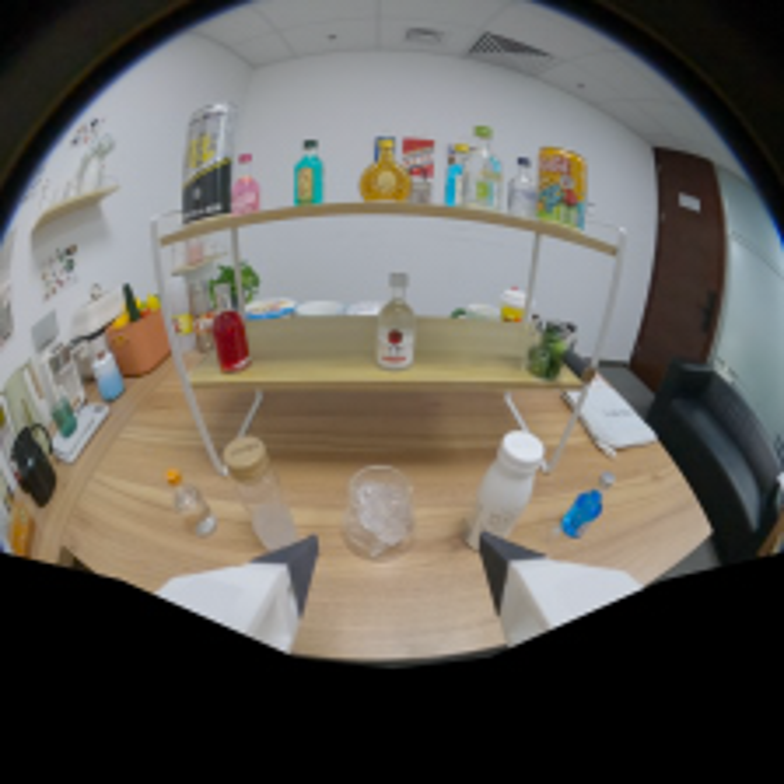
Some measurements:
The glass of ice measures 0.06 meters across.
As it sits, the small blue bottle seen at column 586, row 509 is 0.10 meters tall.
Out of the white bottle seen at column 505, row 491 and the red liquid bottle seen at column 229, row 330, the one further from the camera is the red liquid bottle.
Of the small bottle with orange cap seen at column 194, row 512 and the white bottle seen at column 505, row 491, the white bottle is taller.
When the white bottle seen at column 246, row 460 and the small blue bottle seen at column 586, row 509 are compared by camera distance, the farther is the small blue bottle.
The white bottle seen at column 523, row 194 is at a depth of 0.30 meters.
